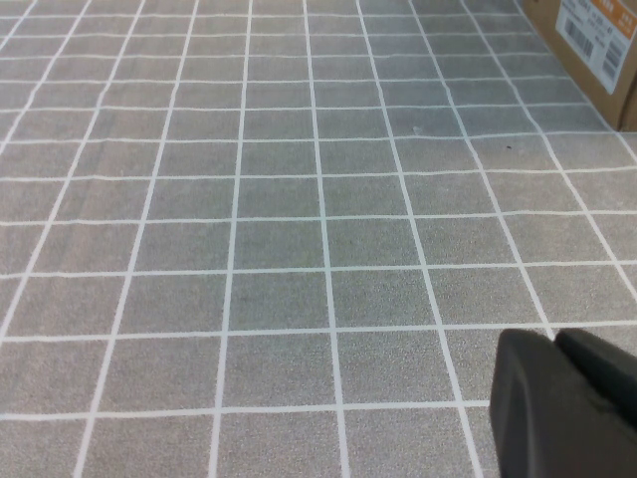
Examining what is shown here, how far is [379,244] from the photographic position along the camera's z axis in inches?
12.65

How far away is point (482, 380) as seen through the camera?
25.8 centimetres

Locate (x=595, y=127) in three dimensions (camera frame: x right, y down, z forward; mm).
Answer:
(187, -83, 406)

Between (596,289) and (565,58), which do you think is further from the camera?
(565,58)

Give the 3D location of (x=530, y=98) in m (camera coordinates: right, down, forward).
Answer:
(0.153, -0.111, 0.435)

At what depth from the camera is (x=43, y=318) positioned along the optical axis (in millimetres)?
283

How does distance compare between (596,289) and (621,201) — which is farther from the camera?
(621,201)

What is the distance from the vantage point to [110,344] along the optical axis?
0.272 metres

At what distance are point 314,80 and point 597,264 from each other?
246mm

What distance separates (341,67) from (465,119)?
11.2 centimetres

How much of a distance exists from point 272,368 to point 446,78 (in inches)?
11.51

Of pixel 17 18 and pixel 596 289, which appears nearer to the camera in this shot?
pixel 596 289

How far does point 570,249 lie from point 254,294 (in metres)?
0.167

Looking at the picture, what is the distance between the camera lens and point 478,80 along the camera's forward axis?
0.456 m

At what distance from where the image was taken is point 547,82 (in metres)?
0.453

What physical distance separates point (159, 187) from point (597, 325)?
24.5cm

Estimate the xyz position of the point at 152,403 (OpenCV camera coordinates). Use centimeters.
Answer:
(-6.7, 6.2, 24.9)

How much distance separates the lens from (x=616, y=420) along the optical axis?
0.256ft

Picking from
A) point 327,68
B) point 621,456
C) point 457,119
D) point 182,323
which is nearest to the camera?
point 621,456

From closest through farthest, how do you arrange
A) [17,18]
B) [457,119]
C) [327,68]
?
[457,119]
[327,68]
[17,18]

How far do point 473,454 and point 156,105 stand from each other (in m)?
0.317

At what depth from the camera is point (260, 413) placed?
24.6 cm

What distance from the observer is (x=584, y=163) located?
14.78 inches
